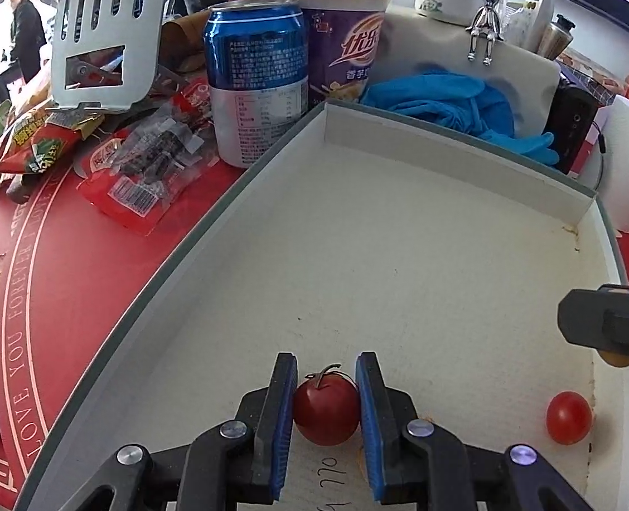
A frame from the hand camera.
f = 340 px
[INFO] depth of the spot at (368, 209): 7.7in.
[INFO] camera-nearest of the spot at (382, 320) and the spot at (368, 355): The spot at (368, 355).
[INFO] the spot at (60, 456) depth (from camera): 3.1in.
[INFO] more distant of the spot at (193, 48) / the spot at (459, 2): The spot at (193, 48).
[INFO] dist the spot at (368, 355) to the spot at (60, 456): 4.7in.
[INFO] est. distance the spot at (459, 2) to the spot at (290, 204): 7.8in.
[INFO] camera range to the spot at (290, 204): 7.7in.
[INFO] Distance (the spot at (368, 209), the spot at (193, 48)): 9.4in.
